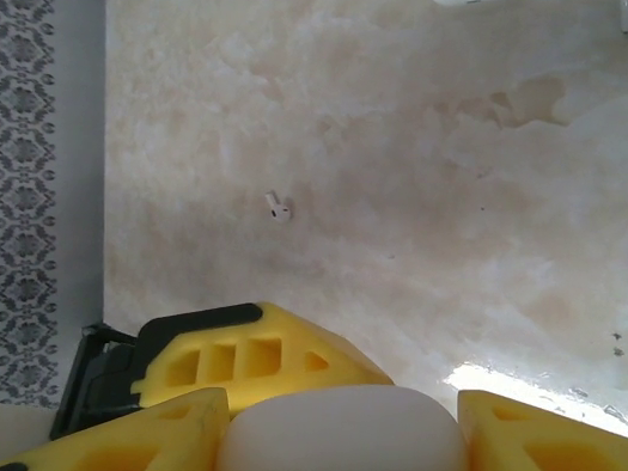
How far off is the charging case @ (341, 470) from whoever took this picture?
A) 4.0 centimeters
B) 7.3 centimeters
B

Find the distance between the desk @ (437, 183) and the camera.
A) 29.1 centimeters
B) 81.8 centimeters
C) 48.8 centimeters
A

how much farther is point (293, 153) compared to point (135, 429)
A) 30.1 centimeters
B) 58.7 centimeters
A

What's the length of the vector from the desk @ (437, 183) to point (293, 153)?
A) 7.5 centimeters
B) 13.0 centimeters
B

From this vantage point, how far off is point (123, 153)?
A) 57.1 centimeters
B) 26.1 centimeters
A

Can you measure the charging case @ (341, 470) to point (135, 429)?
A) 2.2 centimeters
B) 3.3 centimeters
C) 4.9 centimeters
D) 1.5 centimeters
B

